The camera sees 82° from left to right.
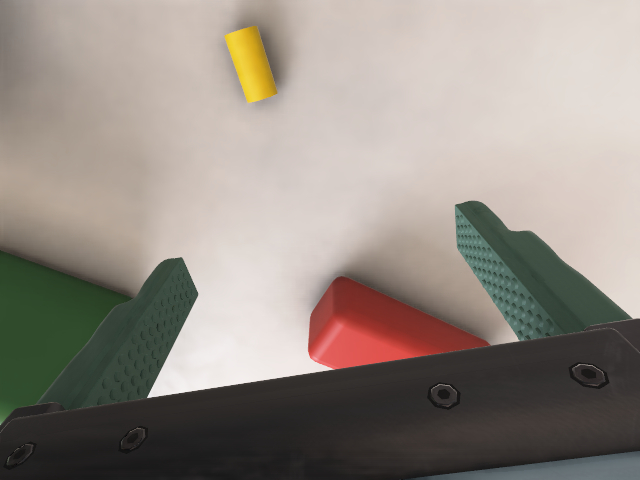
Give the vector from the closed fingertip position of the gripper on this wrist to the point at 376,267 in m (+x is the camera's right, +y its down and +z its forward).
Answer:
(0.038, 0.013, 0.089)

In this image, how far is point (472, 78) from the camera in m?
0.19

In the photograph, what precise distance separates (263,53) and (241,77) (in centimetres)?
1.5

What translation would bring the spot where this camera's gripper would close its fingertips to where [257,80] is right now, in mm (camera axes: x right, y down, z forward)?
(-29, -80, 21)

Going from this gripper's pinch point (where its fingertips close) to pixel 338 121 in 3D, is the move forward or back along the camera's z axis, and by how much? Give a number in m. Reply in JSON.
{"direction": "forward", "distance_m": 0.045}

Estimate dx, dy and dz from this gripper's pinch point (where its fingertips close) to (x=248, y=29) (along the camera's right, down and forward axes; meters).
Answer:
(-0.031, -0.099, 0.012)

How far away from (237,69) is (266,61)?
14 mm

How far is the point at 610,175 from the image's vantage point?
0.685ft

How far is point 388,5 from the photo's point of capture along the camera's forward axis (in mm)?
171

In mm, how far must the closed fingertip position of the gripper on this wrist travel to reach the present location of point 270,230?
84

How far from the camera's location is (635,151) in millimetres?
202

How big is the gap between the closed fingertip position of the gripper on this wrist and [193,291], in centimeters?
5.5

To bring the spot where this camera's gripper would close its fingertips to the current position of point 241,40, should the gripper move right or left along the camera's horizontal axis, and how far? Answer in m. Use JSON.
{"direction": "left", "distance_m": 0.034}

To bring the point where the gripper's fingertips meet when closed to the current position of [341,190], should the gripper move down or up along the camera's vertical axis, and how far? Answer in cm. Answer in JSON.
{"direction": "up", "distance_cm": 3.4}

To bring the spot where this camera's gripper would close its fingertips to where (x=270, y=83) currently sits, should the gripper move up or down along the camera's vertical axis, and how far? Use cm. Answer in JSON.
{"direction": "up", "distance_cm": 8.0}

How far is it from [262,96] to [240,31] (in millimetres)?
28

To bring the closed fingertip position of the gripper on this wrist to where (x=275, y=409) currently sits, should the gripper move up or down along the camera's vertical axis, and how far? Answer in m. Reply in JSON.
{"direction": "down", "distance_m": 0.023}

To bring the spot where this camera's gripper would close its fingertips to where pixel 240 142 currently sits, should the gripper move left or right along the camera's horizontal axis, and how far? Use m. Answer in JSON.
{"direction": "left", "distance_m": 0.043}

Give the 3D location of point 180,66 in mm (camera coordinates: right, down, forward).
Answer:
(-70, -87, 186)

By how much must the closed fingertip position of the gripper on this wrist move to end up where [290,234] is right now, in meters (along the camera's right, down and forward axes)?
(-0.018, -0.008, 0.079)
